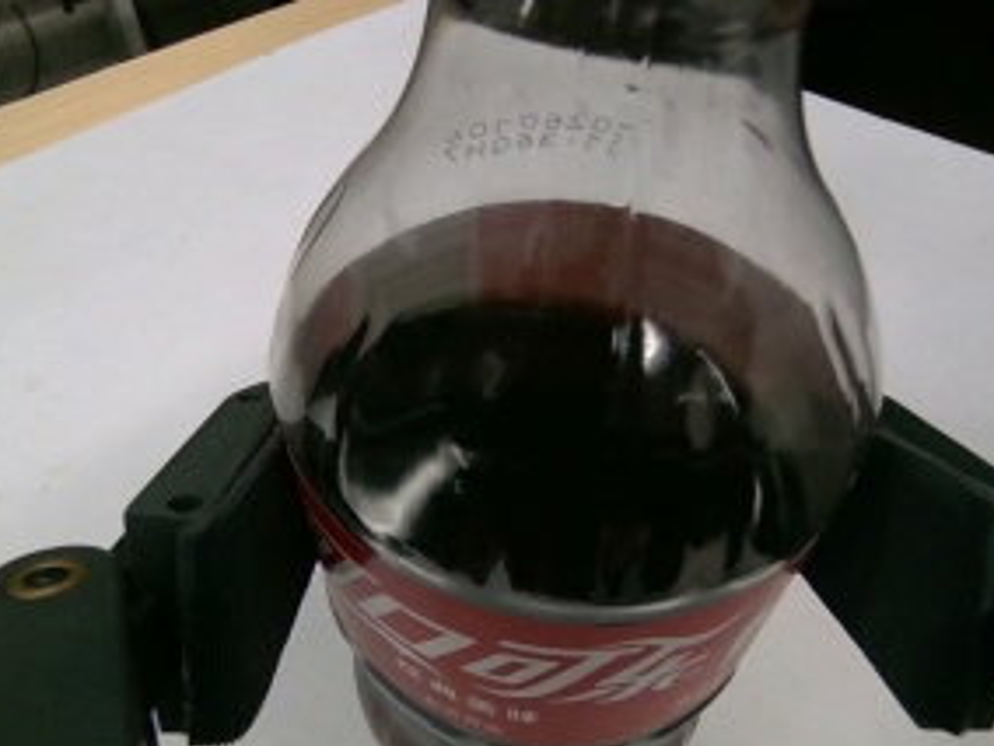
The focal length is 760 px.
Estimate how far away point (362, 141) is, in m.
0.39
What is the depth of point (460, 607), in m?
0.07
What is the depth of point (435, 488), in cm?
7.2
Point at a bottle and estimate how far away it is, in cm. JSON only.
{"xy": [575, 365], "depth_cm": 7.0}
